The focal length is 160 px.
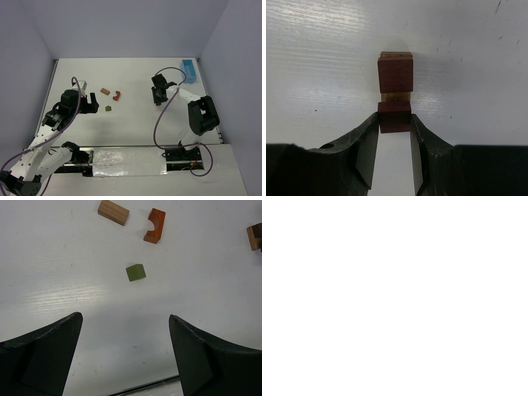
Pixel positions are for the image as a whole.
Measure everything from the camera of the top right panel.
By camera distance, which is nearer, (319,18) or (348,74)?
(319,18)

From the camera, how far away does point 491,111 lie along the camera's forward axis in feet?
0.642

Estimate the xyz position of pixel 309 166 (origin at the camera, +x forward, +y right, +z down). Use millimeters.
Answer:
(44, -25, 19)

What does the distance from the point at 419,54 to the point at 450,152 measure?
133 mm

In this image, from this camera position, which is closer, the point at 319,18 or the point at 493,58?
the point at 319,18

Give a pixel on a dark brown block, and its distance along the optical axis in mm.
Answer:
[394,117], 145 mm

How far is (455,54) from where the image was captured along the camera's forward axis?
16.3 centimetres

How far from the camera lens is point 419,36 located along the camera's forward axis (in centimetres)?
15.3

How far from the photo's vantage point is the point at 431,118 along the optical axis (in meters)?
0.194

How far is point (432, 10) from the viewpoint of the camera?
0.473 feet

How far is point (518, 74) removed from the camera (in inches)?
6.96

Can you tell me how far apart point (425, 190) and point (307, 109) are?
158 mm

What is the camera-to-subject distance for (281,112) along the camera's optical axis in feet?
0.582

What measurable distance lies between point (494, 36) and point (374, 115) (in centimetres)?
13.9

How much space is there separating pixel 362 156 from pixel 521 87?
192 mm

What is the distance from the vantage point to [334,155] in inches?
2.06

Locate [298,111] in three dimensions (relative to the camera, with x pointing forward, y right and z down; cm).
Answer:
(17.8, -11.5, 1.6)

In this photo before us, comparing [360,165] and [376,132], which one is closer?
[360,165]
